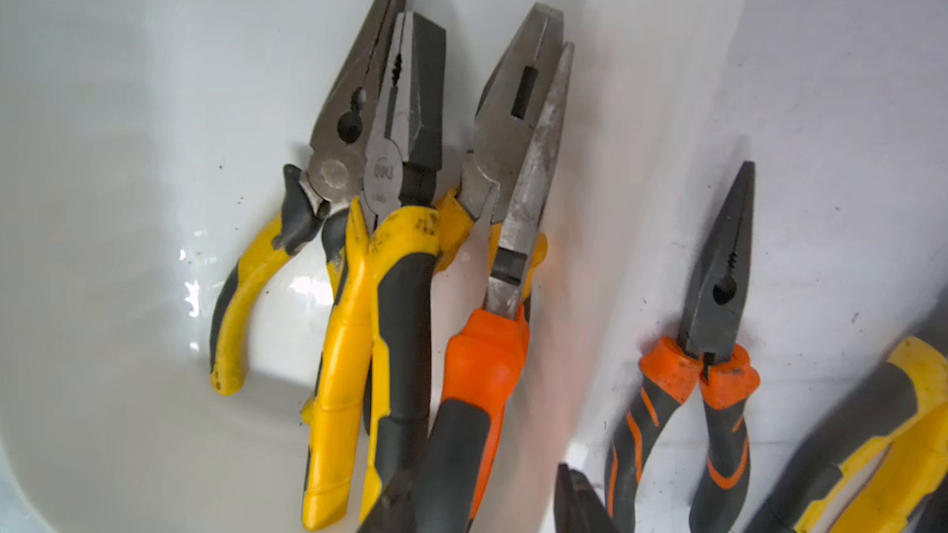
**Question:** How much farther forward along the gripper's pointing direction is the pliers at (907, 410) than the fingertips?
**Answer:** 5.7 cm

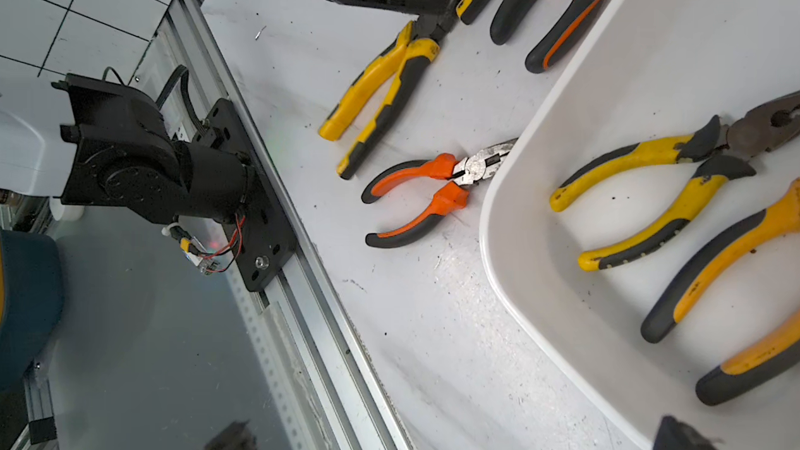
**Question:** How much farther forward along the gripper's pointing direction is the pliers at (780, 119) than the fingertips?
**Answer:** 14.6 cm

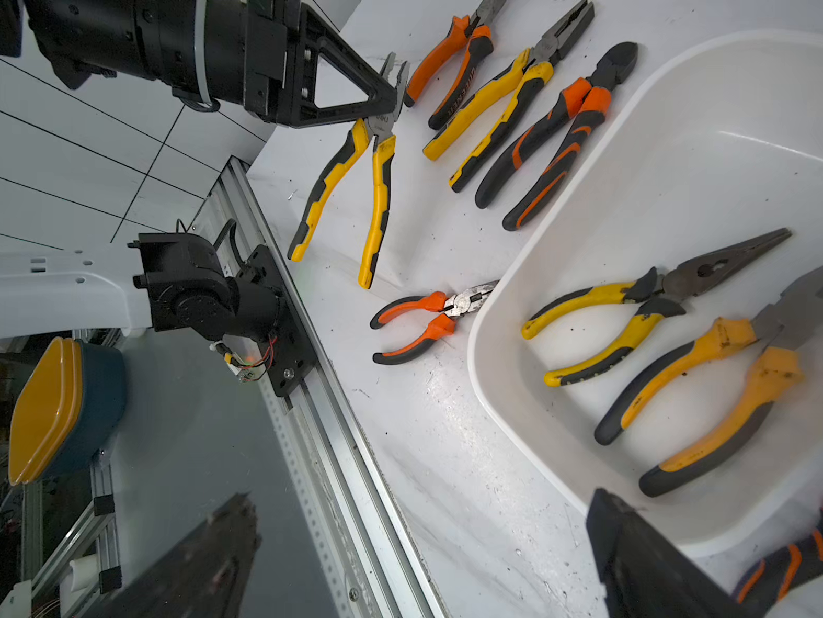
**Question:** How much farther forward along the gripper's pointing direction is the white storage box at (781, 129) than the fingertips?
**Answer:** 17.7 cm

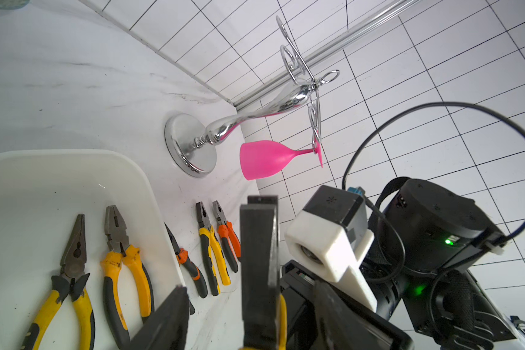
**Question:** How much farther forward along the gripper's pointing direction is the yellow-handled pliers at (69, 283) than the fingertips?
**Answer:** 8.7 cm

